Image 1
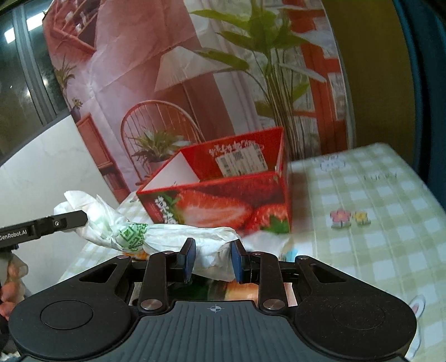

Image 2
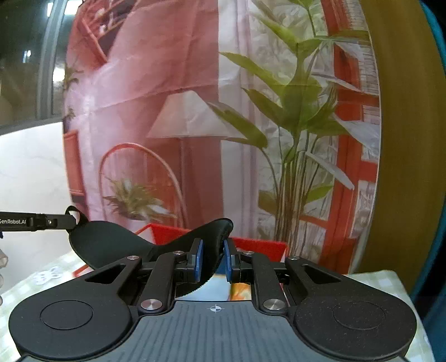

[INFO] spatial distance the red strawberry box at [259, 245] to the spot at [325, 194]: 23 cm
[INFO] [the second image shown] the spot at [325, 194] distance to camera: 47 cm
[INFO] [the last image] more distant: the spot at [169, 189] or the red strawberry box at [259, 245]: the spot at [169, 189]
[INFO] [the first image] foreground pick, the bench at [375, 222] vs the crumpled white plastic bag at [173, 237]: the crumpled white plastic bag
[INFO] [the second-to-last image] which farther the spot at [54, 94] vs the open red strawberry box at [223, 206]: the spot at [54, 94]
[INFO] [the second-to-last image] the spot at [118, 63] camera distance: 66 cm
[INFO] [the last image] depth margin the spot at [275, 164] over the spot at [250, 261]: 41 cm
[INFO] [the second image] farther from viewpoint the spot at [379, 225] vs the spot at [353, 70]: the spot at [379, 225]
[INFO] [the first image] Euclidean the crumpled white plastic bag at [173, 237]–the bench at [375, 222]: 37 cm
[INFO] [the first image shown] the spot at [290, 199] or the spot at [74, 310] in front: the spot at [74, 310]
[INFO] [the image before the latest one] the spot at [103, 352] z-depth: 3 cm
